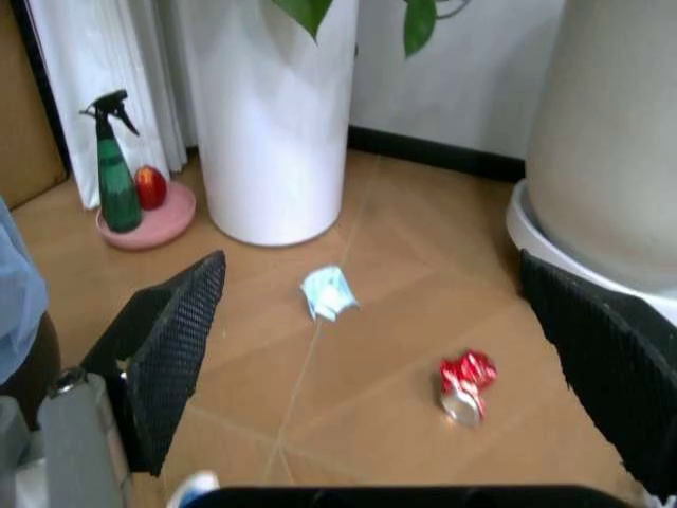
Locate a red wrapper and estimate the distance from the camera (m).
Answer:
(463, 388), 0.504 m

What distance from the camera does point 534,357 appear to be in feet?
2.006

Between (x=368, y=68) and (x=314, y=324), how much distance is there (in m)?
0.695

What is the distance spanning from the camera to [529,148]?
711mm

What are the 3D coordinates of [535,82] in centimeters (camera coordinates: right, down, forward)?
(55.3, -36.4, 93.6)

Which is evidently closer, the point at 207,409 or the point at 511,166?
the point at 207,409

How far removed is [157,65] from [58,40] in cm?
18.9

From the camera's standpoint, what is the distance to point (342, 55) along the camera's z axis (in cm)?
67.2

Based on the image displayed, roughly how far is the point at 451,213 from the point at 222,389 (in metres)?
0.664

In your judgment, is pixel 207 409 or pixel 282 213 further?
pixel 282 213

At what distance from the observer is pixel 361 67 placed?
106.7cm

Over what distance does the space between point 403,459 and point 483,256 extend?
46.0 cm

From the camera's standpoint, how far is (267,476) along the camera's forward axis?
17.97 inches

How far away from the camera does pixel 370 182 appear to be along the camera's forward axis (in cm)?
100.7

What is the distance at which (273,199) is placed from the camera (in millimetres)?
728

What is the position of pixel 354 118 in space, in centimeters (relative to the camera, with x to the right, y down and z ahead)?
(6.7, -34.9, 114.0)

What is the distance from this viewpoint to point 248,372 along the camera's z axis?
56.2cm

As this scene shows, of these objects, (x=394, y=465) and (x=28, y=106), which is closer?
(x=394, y=465)
